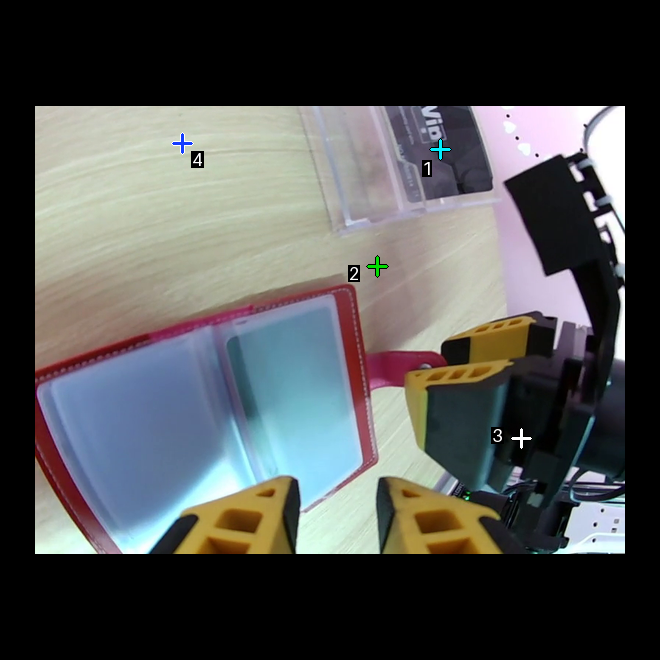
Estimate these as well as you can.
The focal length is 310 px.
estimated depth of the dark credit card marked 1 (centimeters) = 14.1
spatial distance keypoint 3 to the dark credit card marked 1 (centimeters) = 15.2
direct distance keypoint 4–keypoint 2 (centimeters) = 12.6
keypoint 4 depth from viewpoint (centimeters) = 9.1
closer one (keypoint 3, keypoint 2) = keypoint 3
